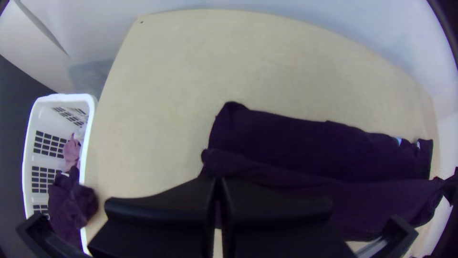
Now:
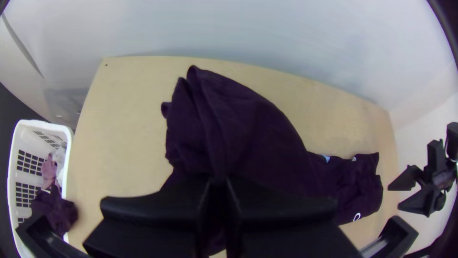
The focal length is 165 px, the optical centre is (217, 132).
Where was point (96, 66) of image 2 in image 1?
[127, 28]
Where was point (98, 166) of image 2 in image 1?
[127, 141]
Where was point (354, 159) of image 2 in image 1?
[416, 143]
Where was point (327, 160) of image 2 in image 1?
[398, 140]
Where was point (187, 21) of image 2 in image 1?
out of view
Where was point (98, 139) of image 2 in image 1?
[130, 105]
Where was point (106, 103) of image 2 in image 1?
[141, 61]
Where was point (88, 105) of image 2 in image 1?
[117, 67]
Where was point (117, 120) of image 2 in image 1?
[156, 79]
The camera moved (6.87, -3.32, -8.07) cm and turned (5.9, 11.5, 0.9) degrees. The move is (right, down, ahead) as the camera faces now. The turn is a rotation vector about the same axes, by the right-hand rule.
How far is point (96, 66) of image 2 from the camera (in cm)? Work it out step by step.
Same point in image 1: (127, 28)
Lens distortion: too large to triangulate
Estimated depth ≈ 37.3 cm
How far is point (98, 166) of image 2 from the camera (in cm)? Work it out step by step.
Same point in image 1: (127, 141)
Lens distortion: too large to triangulate
Estimated depth ≈ 26.8 cm
